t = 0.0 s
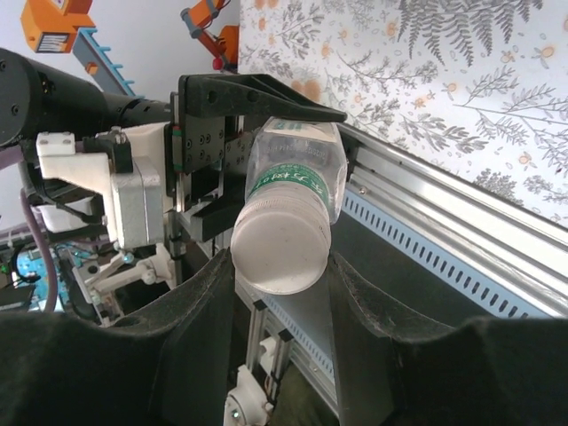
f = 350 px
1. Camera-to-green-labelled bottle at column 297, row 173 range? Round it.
18 centimetres
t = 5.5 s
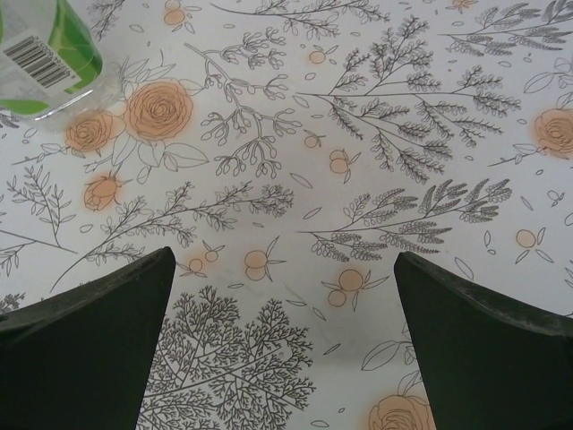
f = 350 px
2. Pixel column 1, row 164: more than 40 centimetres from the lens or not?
no
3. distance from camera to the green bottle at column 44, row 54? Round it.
15 centimetres
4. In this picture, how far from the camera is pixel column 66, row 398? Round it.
8 centimetres
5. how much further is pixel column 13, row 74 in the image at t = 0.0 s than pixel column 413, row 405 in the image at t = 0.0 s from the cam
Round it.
15 centimetres
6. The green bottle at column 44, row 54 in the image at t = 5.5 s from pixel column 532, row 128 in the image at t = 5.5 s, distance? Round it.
24 centimetres
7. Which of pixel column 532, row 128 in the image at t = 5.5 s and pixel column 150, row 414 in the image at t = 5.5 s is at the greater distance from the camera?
pixel column 532, row 128 in the image at t = 5.5 s
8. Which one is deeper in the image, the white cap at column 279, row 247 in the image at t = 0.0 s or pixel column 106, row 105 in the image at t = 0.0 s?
pixel column 106, row 105 in the image at t = 0.0 s
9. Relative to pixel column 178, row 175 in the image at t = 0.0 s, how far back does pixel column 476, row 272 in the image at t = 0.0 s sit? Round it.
17 centimetres
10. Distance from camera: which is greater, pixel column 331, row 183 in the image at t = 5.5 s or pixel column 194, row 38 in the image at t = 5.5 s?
pixel column 194, row 38 in the image at t = 5.5 s
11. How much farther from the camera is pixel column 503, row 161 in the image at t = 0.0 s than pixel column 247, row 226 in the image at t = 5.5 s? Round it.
18 centimetres
